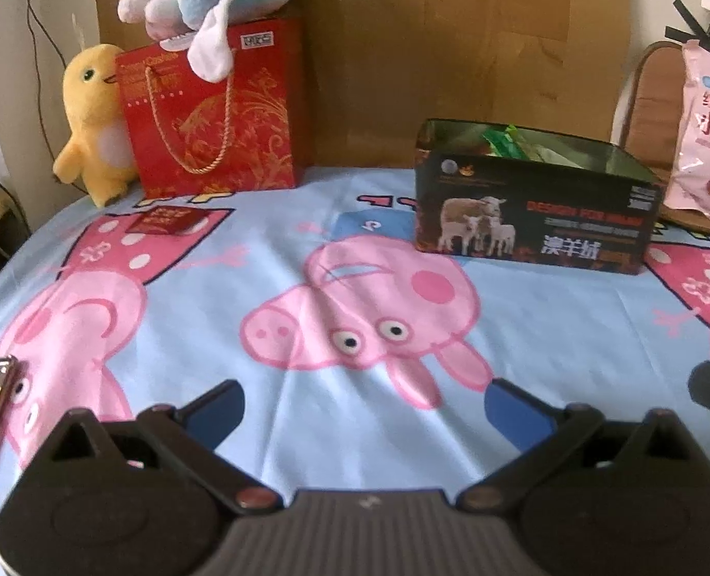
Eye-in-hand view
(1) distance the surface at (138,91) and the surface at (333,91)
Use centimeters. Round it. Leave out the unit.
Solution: 24
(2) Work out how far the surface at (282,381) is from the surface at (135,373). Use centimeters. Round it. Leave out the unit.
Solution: 10
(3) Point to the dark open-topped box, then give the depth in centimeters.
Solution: (536,220), 26 cm
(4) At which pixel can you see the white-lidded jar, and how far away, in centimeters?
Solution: Not in this picture
